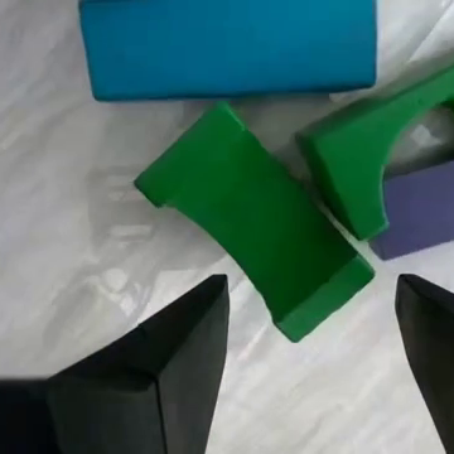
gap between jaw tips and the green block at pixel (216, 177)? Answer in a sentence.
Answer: From the fingertips, the distance to the green block at pixel (216, 177) comes to 4.0 cm.
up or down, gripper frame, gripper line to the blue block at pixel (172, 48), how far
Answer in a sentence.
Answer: In tool coordinates, the vertical delta from the gripper's pointing axis to the blue block at pixel (172, 48) is 6.2 cm up.
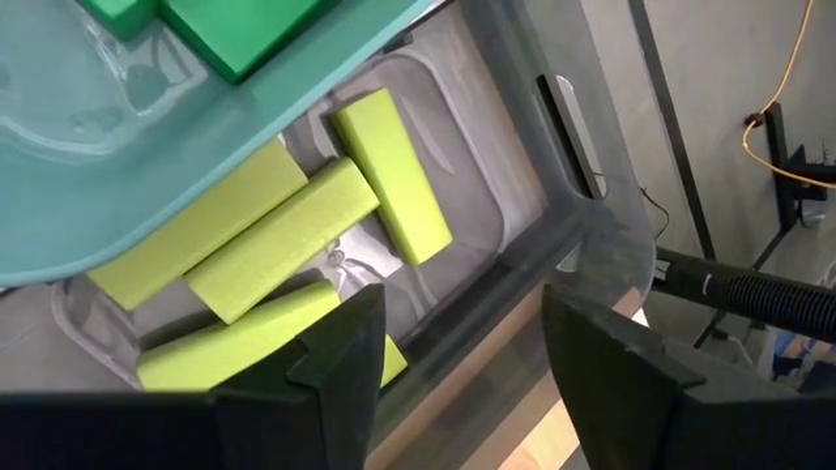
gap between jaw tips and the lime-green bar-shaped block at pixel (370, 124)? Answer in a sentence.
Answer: From the fingertips, the distance to the lime-green bar-shaped block at pixel (370, 124) comes to 9.8 cm.
